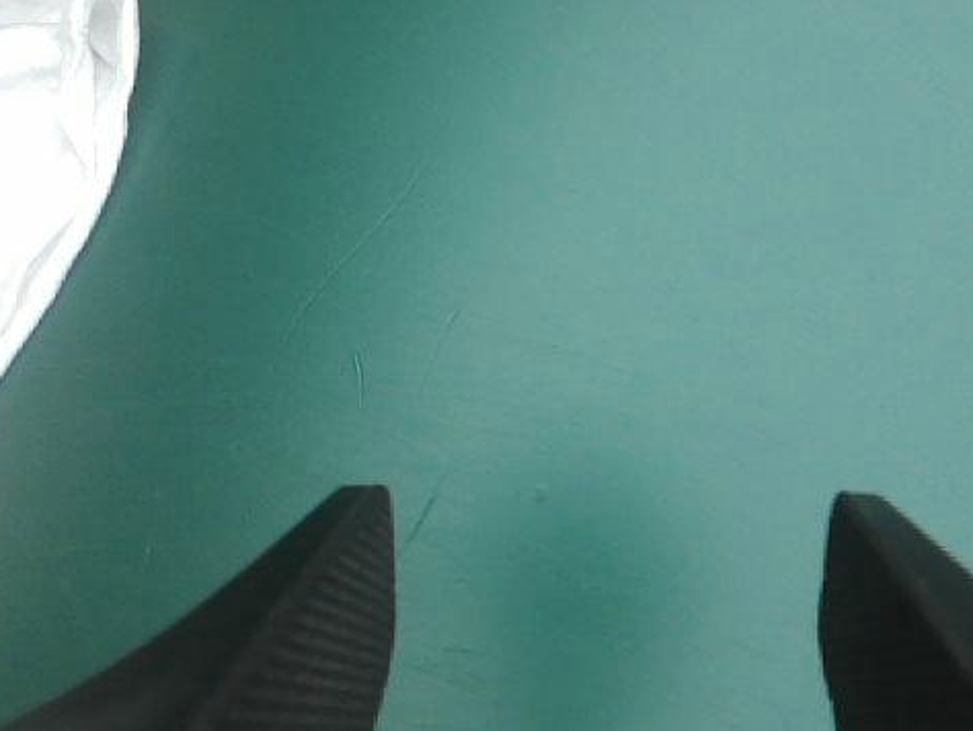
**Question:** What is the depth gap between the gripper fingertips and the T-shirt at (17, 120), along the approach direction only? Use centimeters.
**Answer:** 24.5 centimeters

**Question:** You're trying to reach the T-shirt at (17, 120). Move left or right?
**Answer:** left

